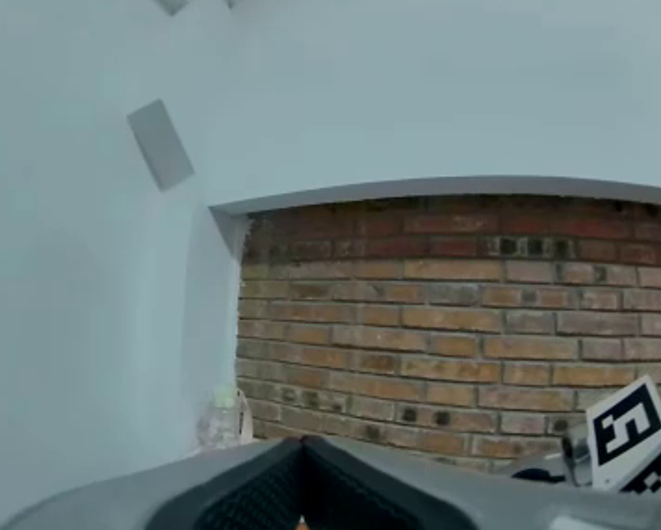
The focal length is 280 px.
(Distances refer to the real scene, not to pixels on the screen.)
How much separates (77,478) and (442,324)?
0.951 m

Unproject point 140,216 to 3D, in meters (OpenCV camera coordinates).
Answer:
(-0.517, -0.146, 0.676)

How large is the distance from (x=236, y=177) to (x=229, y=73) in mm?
439

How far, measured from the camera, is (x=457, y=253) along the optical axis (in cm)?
66.5

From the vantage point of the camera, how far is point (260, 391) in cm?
74.6

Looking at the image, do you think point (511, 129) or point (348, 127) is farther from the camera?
point (348, 127)

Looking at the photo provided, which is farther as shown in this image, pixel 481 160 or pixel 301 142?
pixel 301 142

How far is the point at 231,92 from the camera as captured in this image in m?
0.806

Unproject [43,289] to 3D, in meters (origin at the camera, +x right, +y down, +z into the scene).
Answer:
(-0.591, 0.030, 0.414)

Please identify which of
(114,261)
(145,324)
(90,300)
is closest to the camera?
(90,300)

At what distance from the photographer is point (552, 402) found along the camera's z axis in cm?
51.9

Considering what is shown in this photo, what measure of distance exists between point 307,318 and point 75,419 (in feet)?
2.083

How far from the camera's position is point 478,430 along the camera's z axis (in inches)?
21.92

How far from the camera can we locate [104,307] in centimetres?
55.2

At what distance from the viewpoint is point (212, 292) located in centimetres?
74.2

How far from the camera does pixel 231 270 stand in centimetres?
82.4

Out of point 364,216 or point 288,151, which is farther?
point 364,216

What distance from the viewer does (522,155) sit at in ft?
1.690

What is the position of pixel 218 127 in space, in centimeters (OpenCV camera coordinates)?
(-33.3, -42.8, 78.9)

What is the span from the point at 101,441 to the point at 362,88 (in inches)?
42.85

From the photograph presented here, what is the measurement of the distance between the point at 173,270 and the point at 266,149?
399mm

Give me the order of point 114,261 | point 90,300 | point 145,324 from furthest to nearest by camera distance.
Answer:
point 145,324, point 114,261, point 90,300

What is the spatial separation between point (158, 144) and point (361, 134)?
52.7 centimetres
